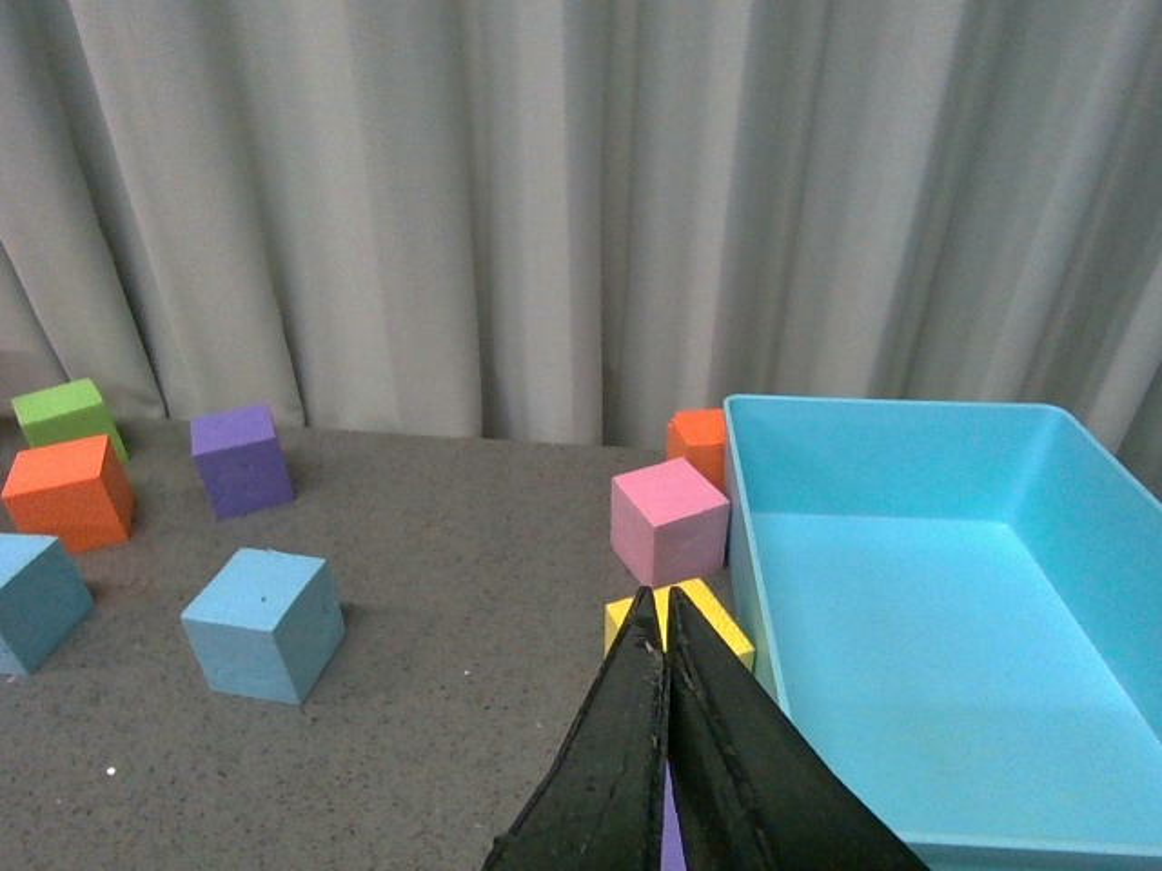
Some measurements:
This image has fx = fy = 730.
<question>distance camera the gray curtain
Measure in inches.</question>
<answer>22.0 inches.</answer>
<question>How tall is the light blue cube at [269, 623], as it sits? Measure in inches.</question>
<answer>2.6 inches.</answer>
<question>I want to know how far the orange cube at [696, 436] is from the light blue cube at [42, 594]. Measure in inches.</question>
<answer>17.4 inches.</answer>
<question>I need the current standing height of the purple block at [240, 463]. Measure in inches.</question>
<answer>2.5 inches.</answer>
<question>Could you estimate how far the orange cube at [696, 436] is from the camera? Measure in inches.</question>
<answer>21.6 inches.</answer>
